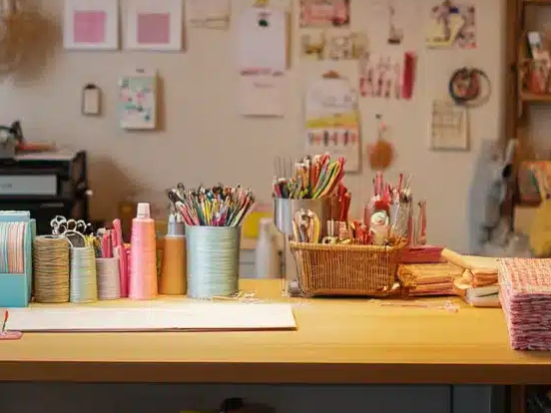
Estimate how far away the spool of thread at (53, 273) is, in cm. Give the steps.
Opposite edges: (51, 235), (51, 304)
Real size ~ 18.4 cm
Size in the image = 304 - 235 = 69 px
Focal length ~ 1230 px
Depth = focal length * real size / size in the image = 1230 * 18.4 / 69 = 328.0 cm
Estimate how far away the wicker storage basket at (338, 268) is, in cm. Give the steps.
Opposite edges: (294, 268), (397, 273)
Real size ~ 27.8 cm
Size in the image = sqrt((397 - 294)**2 + (273 - 268)**2) = 103 px
Depth = focal length * real size / size in the image = 1230 * 27.8 / 103 = 332.0 cm
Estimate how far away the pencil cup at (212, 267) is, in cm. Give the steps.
Opposite edges: (210, 226), (210, 298)
Real size ~ 19.7 cm
Size in the image = 298 - 226 = 72 px
Depth = focal length * real size / size in the image = 1230 * 19.7 / 72 = 336.5 cm
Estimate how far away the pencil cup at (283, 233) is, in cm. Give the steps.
Opposite edges: (319, 199), (286, 286)
Real size ~ 25.5 cm
Size in the image = sqrt((319 - 286)**2 + (286 - 199)**2) = 93 px
Depth = focal length * real size / size in the image = 1230 * 25.5 / 93 = 337.3 cm
